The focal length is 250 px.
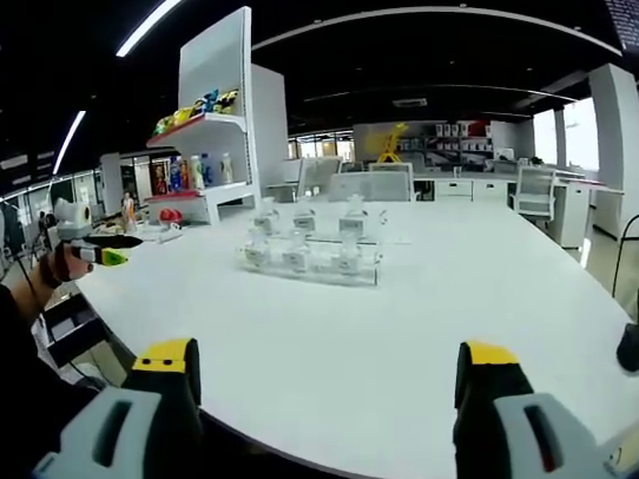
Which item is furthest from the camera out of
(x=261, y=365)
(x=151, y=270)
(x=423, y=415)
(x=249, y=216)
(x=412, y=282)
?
(x=249, y=216)

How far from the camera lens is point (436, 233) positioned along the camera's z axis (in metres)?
0.70

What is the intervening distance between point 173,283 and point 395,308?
0.50 m

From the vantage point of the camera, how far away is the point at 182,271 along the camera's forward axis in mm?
593

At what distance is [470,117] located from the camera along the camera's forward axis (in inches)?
178.12

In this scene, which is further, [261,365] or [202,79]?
[202,79]

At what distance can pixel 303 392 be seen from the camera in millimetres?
241

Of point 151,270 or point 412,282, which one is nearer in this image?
point 412,282

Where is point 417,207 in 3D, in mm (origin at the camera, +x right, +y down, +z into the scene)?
(455, -147, 1080)

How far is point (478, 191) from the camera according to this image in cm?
208.0

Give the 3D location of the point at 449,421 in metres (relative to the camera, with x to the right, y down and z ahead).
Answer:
(0.124, 0.181, 0.169)

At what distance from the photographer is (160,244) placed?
86.9 centimetres

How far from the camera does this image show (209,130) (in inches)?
47.47

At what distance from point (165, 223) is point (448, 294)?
3.970ft

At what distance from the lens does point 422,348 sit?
0.28 meters

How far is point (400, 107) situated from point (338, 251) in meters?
5.92

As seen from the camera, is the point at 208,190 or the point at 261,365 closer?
the point at 261,365

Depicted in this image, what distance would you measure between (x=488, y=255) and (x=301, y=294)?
44.8 centimetres

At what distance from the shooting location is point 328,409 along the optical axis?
8.45 inches

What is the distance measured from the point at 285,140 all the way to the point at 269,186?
1095 mm

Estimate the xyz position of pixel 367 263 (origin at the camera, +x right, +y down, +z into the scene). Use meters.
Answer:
(0.091, 0.047, 0.468)

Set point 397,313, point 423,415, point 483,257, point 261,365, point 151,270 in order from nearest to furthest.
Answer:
1. point 423,415
2. point 261,365
3. point 397,313
4. point 483,257
5. point 151,270

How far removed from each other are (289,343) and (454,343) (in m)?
0.23
